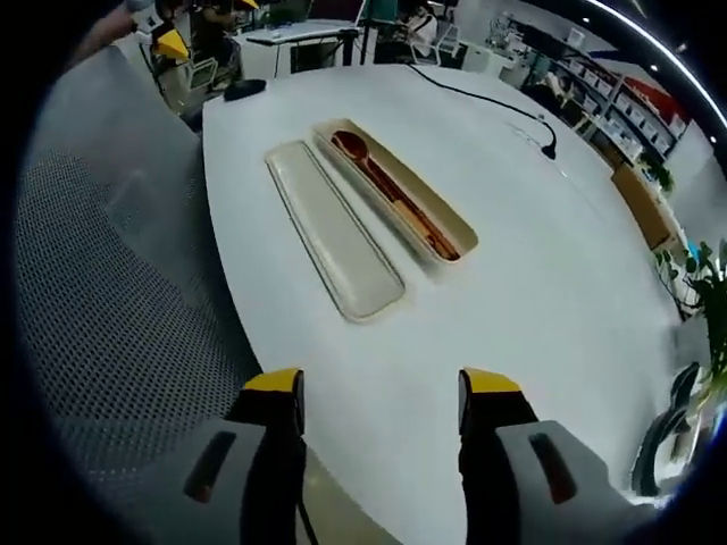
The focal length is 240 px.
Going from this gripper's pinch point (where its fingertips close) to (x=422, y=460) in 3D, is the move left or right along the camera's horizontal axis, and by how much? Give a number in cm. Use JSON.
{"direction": "right", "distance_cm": 2.3}

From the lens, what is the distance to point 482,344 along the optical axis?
177 millimetres

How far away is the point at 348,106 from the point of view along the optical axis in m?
0.350

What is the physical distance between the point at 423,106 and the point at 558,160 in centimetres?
33.6

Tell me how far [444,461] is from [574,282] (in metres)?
0.253

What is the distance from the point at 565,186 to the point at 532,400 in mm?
399

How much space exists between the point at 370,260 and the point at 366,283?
2.2 cm

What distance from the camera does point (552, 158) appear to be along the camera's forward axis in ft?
1.238

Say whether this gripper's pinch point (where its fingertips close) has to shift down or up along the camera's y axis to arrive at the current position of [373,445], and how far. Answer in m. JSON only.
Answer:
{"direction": "down", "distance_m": 0.068}

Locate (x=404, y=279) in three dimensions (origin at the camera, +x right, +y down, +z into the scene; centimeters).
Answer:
(2.6, 1.1, 19.8)

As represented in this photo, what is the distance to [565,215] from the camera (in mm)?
286

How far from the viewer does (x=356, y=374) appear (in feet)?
0.518

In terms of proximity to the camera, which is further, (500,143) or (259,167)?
(500,143)

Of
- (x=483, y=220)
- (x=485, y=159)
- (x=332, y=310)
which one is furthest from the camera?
(x=485, y=159)

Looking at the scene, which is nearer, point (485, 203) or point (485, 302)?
point (485, 302)

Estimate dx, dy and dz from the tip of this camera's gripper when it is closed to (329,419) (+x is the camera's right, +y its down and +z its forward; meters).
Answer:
(-0.042, 0.050, 0.012)

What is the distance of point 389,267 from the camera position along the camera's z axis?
201 millimetres

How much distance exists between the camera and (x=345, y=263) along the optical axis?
19.9 centimetres

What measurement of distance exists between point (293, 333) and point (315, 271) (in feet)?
0.176

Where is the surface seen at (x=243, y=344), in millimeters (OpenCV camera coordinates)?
(-106, 63, 167)

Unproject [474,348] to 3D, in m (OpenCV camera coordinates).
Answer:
(0.081, 0.066, 0.175)

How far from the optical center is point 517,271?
217 millimetres

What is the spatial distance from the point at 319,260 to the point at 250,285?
6.3 cm

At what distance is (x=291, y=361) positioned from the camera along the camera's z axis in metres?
0.156

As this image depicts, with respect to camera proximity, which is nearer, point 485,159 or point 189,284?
point 189,284

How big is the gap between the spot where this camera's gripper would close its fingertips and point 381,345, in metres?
0.043

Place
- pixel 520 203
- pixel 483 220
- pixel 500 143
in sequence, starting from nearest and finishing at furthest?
1. pixel 483 220
2. pixel 520 203
3. pixel 500 143
